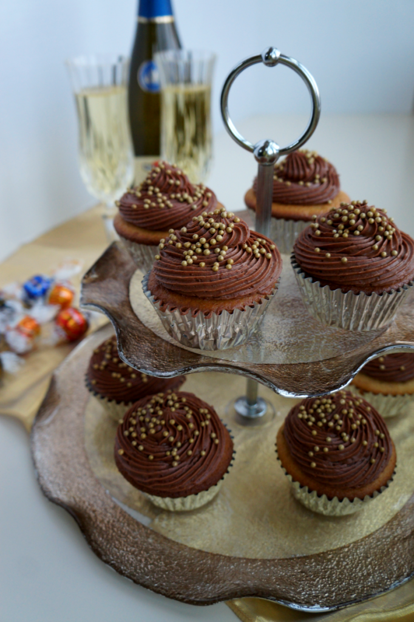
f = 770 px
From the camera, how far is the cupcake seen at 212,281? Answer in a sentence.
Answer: Relative to the camera, the cupcake seen at 212,281 sits at a depth of 42.0 cm.
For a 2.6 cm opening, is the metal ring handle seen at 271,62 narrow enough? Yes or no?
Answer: no
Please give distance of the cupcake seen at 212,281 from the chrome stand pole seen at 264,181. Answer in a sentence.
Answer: The chrome stand pole seen at 264,181 lies at a distance from the cupcake seen at 212,281 of about 8.0 cm.
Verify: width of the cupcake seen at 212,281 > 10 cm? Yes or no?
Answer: no
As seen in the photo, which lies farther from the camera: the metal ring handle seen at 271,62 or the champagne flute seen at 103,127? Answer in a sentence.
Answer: Of the metal ring handle seen at 271,62 and the champagne flute seen at 103,127, the one sitting further away is the champagne flute.
